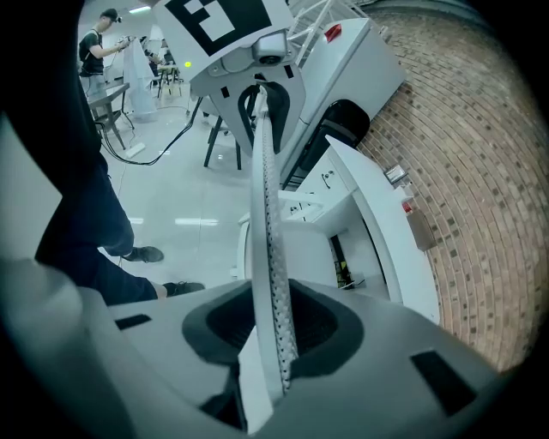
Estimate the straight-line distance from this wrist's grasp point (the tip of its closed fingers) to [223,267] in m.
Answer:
0.793

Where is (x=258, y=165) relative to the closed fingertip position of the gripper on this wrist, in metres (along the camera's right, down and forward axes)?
(-0.006, -0.099, 0.003)

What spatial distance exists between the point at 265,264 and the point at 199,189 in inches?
43.63

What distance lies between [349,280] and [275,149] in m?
1.218

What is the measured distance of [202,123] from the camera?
1.419 metres

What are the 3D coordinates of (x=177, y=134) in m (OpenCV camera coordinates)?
(-1.118, -0.976, 1.160)

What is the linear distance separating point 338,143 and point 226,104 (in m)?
0.733

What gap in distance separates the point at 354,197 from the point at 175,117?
7.561ft

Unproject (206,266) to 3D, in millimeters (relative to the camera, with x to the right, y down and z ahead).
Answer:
(-425, 312, 741)

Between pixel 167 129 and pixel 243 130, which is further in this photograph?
pixel 167 129

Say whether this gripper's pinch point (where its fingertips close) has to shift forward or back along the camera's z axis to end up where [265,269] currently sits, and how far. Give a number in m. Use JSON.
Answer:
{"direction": "back", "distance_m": 0.030}

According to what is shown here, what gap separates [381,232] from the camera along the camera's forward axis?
0.405 meters

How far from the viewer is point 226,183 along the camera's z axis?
110.3cm

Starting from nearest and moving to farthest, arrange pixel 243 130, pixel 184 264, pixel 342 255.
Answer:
pixel 243 130 < pixel 184 264 < pixel 342 255

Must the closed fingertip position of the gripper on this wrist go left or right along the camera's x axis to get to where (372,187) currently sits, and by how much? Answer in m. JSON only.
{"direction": "right", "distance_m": 0.483}

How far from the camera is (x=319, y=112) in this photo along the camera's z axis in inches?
27.96

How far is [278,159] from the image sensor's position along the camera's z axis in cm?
117.0

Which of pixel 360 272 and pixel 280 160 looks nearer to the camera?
pixel 360 272

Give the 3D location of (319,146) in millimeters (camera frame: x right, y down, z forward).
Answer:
(354, -543, 885)

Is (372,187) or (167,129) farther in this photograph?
(167,129)

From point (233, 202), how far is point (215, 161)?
52.5 cm

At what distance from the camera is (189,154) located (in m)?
1.093

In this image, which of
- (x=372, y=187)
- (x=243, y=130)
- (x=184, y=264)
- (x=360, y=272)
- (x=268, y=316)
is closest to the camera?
(x=268, y=316)

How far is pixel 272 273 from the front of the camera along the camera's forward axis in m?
0.076

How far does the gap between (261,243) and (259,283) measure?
1.01 inches

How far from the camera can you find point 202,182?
3.331 feet

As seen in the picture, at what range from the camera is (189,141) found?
1175 millimetres
